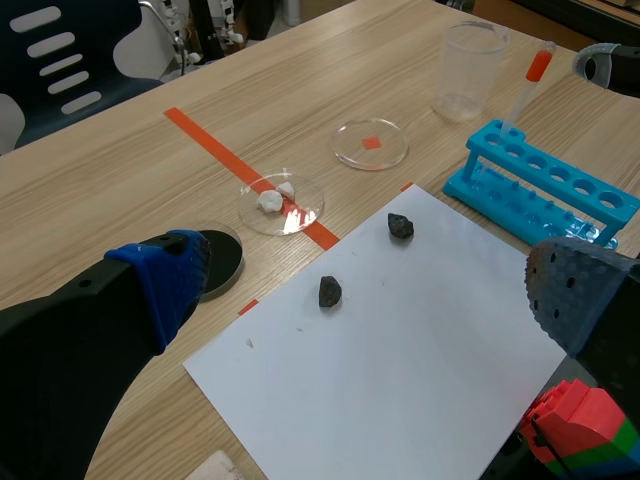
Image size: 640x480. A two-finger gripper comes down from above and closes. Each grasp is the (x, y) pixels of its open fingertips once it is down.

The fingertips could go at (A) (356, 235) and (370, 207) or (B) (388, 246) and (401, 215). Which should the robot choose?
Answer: B

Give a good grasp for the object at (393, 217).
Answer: [[371, 217], [426, 243]]

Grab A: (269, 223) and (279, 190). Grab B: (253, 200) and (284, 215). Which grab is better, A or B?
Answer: B

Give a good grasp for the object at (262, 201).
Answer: [[250, 201], [290, 208]]

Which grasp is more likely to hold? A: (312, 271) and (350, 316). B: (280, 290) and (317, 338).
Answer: A

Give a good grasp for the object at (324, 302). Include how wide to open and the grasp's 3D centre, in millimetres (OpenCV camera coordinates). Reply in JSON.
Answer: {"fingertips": [[307, 294], [353, 294]], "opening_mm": 41, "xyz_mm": [6, 42, 350]}

